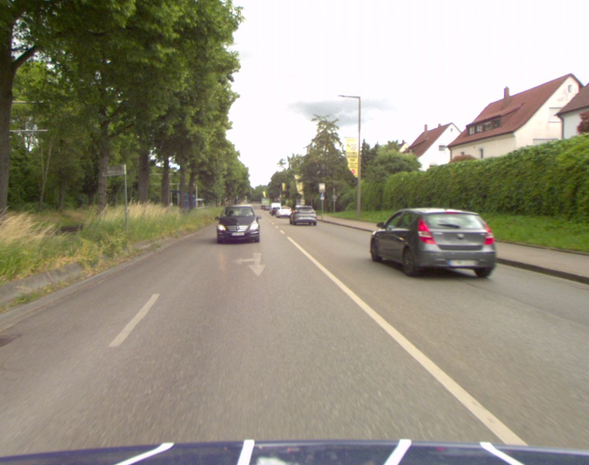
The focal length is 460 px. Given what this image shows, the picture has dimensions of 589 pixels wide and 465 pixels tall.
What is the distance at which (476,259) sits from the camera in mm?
8685

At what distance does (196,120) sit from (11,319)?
21473 mm

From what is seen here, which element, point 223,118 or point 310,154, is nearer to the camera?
point 223,118

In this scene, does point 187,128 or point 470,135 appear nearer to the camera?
point 187,128

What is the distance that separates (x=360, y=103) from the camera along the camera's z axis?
4134 centimetres

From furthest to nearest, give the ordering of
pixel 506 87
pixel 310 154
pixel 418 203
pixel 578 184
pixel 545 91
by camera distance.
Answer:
pixel 310 154 → pixel 506 87 → pixel 545 91 → pixel 418 203 → pixel 578 184

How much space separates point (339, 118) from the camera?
65.5m

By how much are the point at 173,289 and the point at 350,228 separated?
21826 millimetres

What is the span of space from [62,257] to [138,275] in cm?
200

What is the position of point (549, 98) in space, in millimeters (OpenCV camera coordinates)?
(21013, -11310, 40593)

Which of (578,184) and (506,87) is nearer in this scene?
(578,184)

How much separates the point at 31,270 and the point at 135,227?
7.80 metres

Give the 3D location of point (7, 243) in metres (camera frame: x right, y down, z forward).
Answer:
(-5.09, 0.19, 7.68)

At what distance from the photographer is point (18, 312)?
676 centimetres

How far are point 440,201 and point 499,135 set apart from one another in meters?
18.1

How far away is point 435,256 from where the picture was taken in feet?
29.1

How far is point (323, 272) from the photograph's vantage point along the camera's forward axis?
11.0 metres

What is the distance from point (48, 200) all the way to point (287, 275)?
42838 millimetres

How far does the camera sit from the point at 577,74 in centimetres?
4065

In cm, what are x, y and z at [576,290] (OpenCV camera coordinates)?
(541, 110, 969)

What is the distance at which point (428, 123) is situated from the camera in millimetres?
68731

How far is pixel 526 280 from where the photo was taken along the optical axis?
35.1 feet

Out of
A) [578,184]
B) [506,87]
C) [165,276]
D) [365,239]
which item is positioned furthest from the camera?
[506,87]
